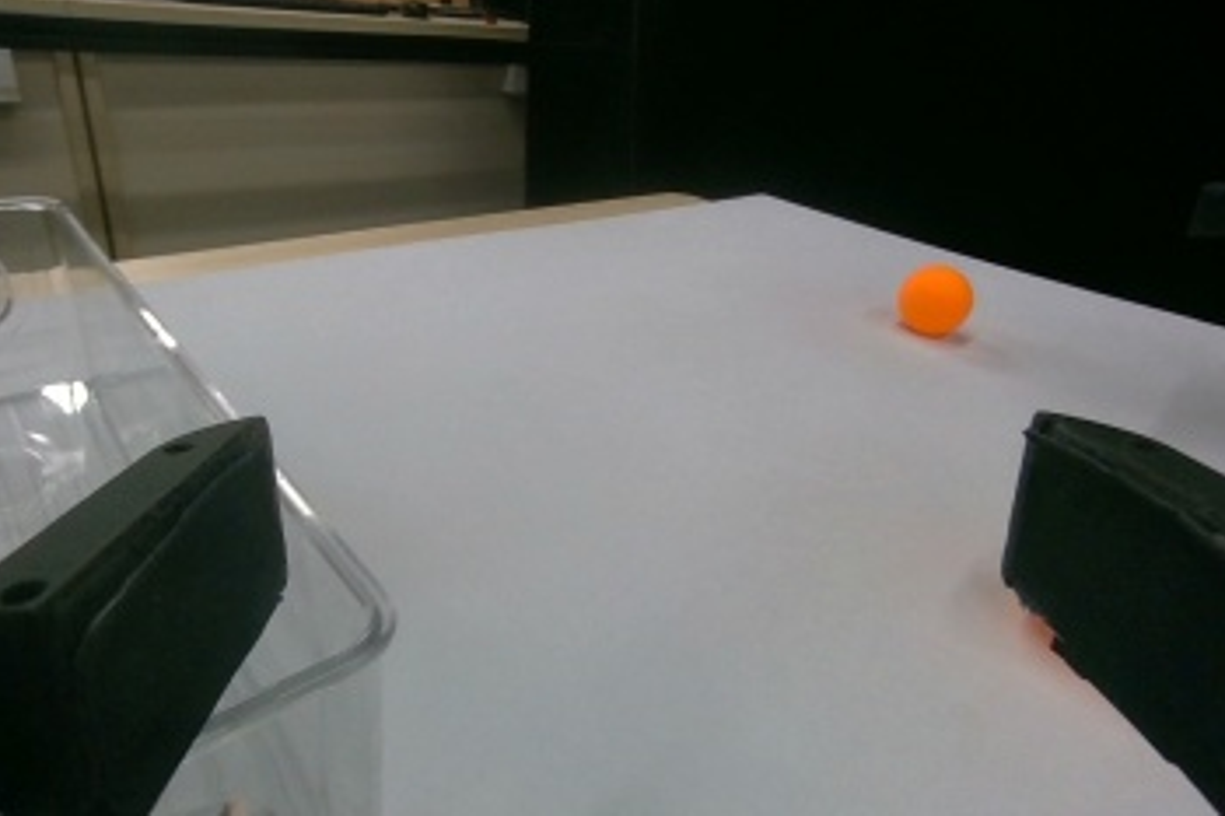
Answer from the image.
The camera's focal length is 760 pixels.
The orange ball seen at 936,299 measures 40 mm across.
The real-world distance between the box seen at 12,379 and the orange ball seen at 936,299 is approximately 442 mm.
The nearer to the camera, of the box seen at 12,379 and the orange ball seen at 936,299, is the box.
